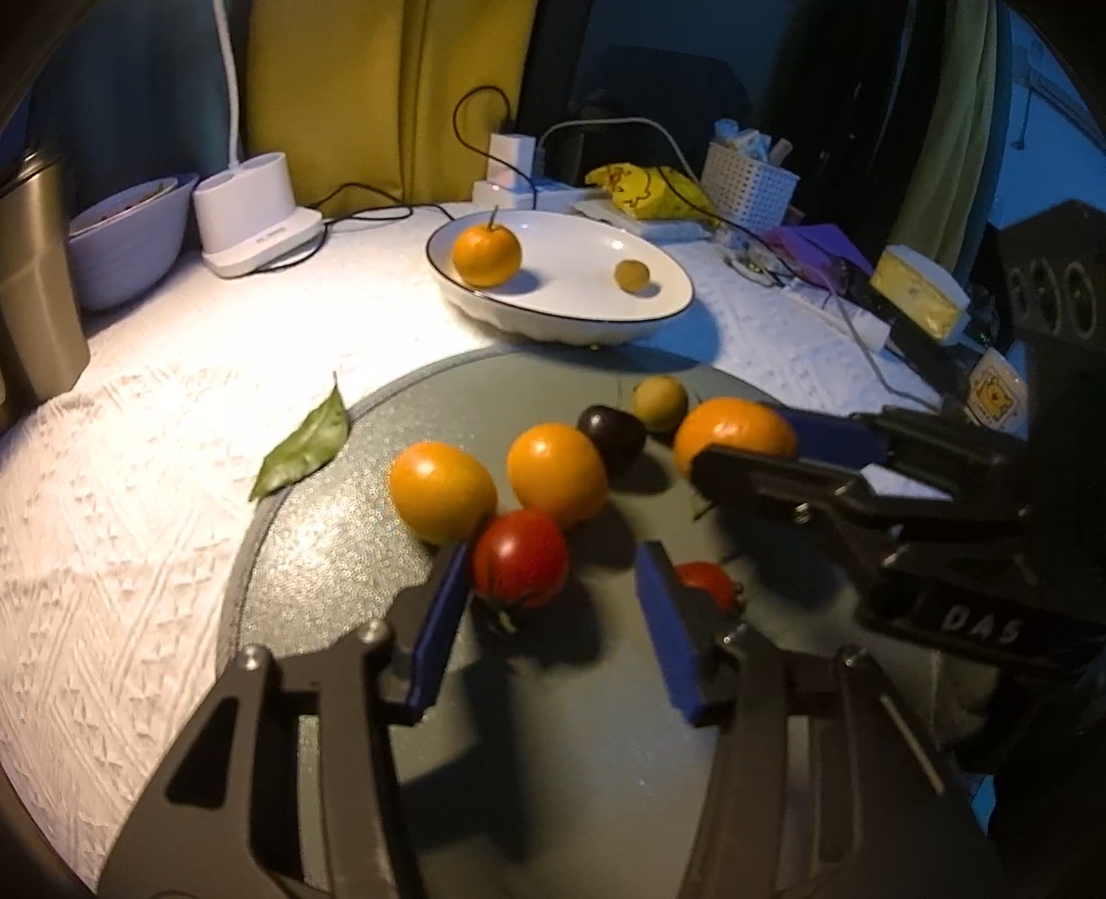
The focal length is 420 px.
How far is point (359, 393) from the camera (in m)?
0.18
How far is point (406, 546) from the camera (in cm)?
13.6
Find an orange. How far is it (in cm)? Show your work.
Pixel: (554, 469)
Endpoints: (534, 427), (581, 521)
Size in the image = √((581 - 534)² + (521 - 427)²) = 105 px
Actual size ≈ 3.4 cm
Depth = focal length · actual size / size in the image = 420 · 3.4 / 105 = 13.6 cm
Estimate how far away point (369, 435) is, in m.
0.17
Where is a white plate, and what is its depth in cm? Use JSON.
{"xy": [566, 298], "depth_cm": 26.3}
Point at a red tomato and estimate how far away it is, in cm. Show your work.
Pixel: (520, 560)
Endpoints: (473, 558), (568, 558)
Size in the image = 568 - 473 = 95 px
Actual size ≈ 2.7 cm
Depth = focal length · actual size / size in the image = 420 · 2.7 / 95 = 11.9 cm
